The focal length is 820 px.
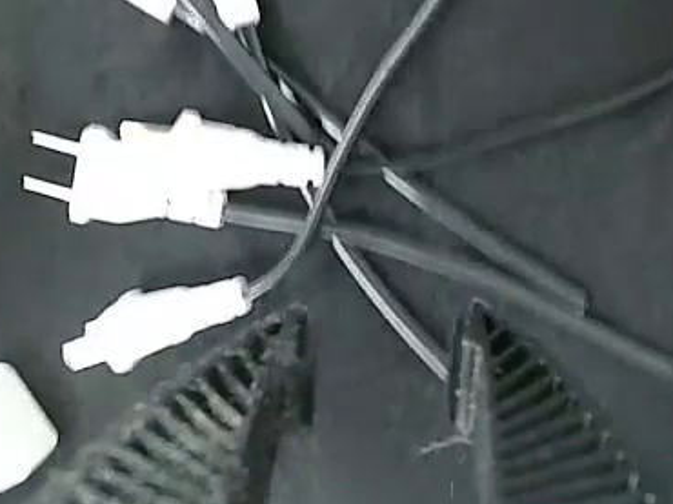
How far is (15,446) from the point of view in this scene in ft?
0.757

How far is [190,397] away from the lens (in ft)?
0.360

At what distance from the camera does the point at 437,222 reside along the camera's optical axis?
0.211 meters

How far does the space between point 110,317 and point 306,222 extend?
0.063 m

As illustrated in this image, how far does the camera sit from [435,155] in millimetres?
205

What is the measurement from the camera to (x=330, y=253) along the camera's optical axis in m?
0.218

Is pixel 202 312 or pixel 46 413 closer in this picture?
pixel 202 312

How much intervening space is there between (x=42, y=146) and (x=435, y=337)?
0.381 ft

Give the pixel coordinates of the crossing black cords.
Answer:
[526, 122]

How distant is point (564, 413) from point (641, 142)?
4.49 inches

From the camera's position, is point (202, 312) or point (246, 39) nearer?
point (246, 39)

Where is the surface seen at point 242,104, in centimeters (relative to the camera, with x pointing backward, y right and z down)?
(-21.1, -2.4, -3.8)

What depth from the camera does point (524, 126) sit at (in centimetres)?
20.0

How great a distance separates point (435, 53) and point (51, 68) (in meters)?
0.099

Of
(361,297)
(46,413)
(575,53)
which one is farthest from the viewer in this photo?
(46,413)

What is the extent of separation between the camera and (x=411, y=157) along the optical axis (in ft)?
0.676

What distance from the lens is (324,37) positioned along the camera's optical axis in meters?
0.203

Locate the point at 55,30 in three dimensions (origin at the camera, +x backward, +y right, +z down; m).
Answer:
(-0.213, -0.072, -0.057)
